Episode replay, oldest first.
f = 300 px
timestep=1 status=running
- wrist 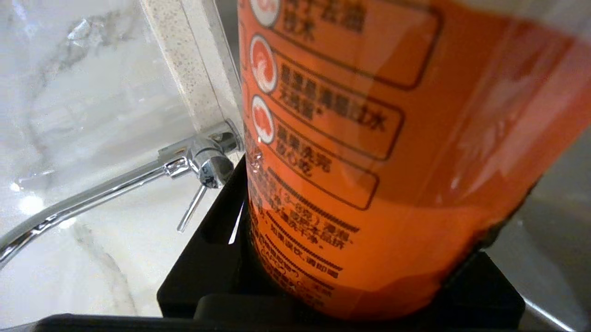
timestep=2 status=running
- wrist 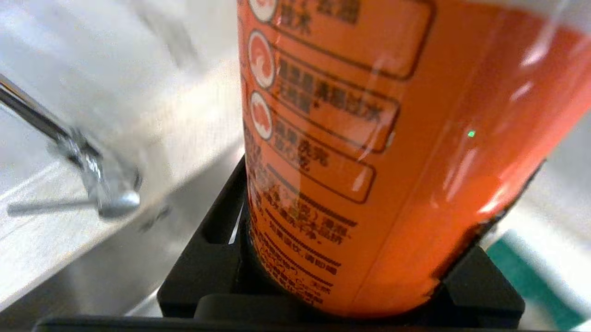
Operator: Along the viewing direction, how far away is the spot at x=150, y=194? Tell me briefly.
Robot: It's roughly 0.413m from the lens.
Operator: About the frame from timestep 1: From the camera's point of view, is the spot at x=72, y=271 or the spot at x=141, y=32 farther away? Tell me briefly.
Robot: That's the spot at x=72, y=271.
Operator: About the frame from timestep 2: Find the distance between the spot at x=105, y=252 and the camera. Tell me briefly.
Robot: I'd say 0.403m.
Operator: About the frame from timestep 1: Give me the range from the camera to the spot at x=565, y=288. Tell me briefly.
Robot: About 0.348m.
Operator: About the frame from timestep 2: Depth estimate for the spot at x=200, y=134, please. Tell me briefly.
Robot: Roughly 0.460m from the viewpoint.
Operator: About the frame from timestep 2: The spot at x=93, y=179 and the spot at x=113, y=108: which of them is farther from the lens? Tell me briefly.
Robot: I'd go with the spot at x=113, y=108.
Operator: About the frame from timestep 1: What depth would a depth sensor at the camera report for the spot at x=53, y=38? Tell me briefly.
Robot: Depth: 0.344m.
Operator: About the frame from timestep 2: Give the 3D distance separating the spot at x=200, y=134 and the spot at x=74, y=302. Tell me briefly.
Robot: 0.296m or so.
